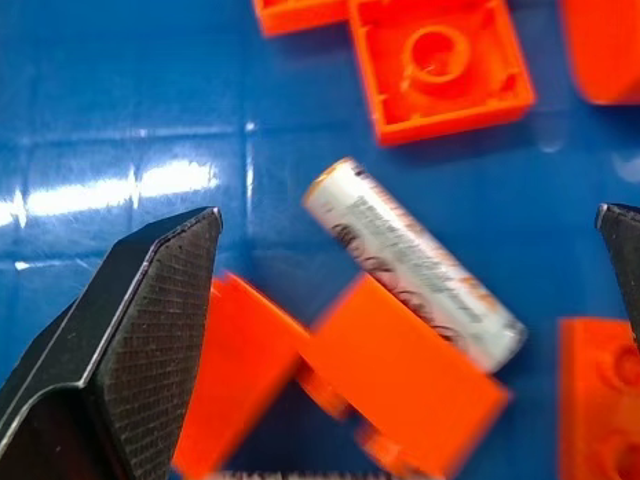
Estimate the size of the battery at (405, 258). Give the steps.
Physical size ~ 5.2 cm
Edge pixels: (320, 176), (508, 359)
Size in the image = sqrt((508 - 320)**2 + (359 - 176)**2) = 262 px
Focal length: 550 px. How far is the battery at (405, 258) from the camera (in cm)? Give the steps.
Distance from the camera = focal length * physical size / size in the image = 550 * 5.2 / 262 = 10.9 cm
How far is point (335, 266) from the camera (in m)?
0.12
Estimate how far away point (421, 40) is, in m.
0.12
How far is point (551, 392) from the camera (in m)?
0.11
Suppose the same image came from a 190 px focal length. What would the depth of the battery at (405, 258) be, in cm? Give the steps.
Distance from the camera = focal length * physical size / size in the image = 190 * 5.2 / 262 = 3.8 cm
